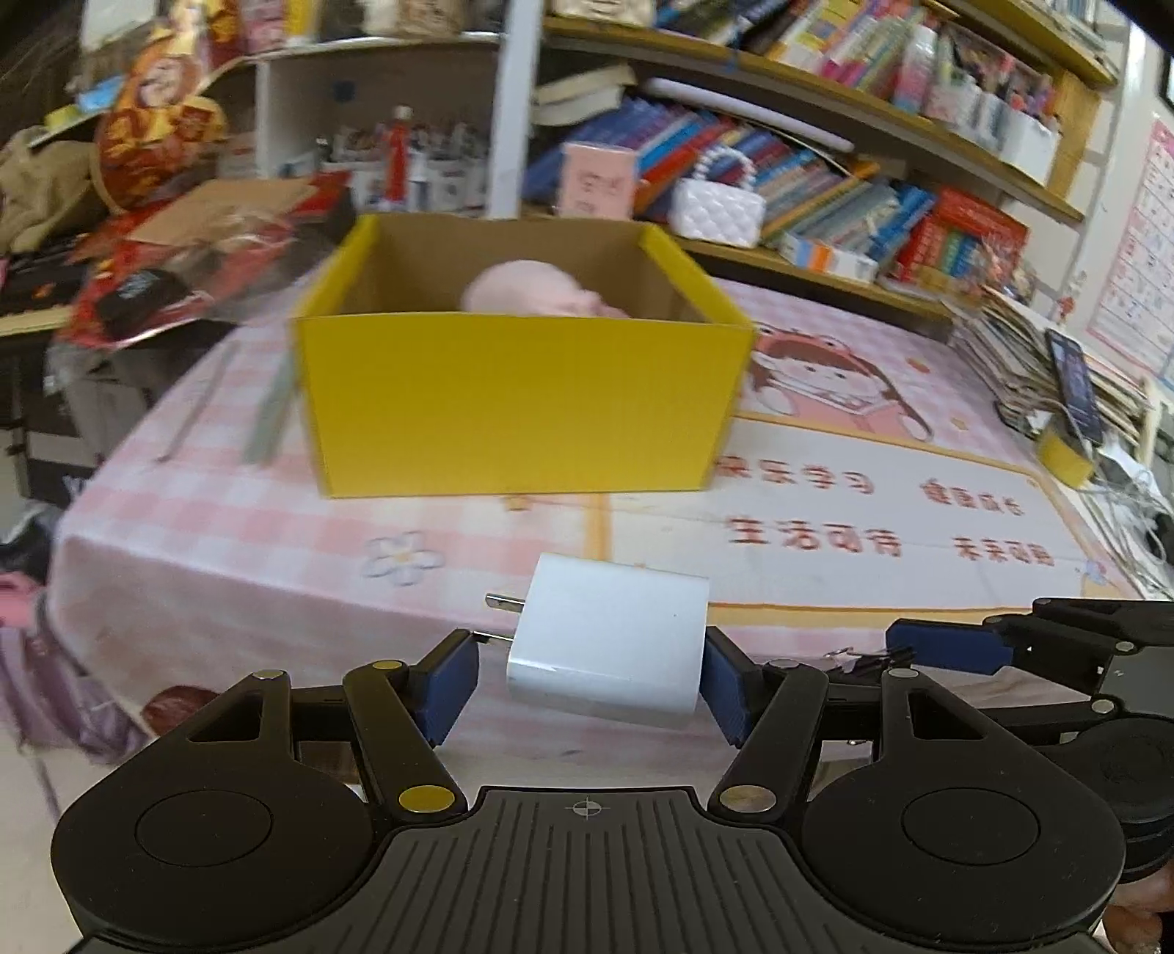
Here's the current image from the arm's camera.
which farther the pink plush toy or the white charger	The pink plush toy
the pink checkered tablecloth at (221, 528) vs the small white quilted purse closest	The pink checkered tablecloth
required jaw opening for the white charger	47 mm
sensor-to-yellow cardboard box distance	274 mm
